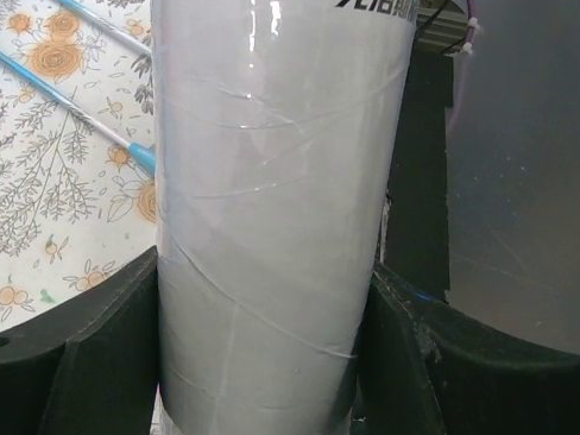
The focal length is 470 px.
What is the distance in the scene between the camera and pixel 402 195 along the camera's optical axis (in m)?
0.397

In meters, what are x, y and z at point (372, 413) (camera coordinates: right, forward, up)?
(0.019, 0.113, -0.046)

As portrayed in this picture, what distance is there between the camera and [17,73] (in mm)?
384

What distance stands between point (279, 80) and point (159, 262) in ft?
0.184

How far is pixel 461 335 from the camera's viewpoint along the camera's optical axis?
0.269 ft

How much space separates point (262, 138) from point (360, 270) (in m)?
0.038

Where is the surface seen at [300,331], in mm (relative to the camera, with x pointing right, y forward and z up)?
(2, 100, -24)

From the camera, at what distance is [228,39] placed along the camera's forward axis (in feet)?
0.272

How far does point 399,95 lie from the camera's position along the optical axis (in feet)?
0.326

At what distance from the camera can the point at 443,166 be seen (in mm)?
415

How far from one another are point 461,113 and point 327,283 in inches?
15.57

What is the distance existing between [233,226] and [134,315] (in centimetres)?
3.1

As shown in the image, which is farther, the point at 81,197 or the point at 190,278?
the point at 81,197

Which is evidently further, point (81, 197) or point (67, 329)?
point (81, 197)

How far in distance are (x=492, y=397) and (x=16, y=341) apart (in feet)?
0.228

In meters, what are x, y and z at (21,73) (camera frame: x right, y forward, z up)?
(-0.224, 0.371, 0.121)

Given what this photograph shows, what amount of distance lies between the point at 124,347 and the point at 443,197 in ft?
1.154

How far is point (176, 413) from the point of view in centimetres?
11.5

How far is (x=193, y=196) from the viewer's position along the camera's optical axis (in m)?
0.096

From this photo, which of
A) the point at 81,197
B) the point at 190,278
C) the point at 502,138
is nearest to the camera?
the point at 190,278

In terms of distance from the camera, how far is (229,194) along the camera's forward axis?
3.60 inches

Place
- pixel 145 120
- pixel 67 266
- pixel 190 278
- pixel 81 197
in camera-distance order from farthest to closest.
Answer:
pixel 145 120 > pixel 81 197 > pixel 67 266 > pixel 190 278
